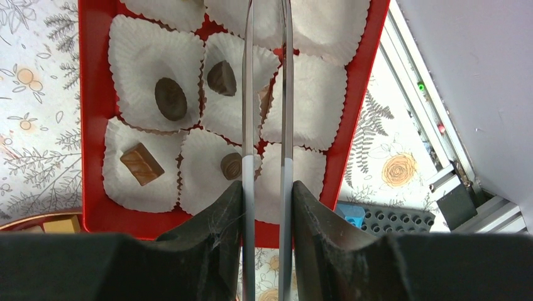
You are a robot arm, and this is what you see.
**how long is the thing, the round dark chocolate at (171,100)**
I'd guess 0.036 meters.

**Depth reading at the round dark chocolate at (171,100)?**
0.230 meters or so.

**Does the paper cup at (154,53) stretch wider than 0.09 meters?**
No

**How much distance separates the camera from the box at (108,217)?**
Maybe 0.231 meters.

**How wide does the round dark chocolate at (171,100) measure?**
About 0.024 meters across.

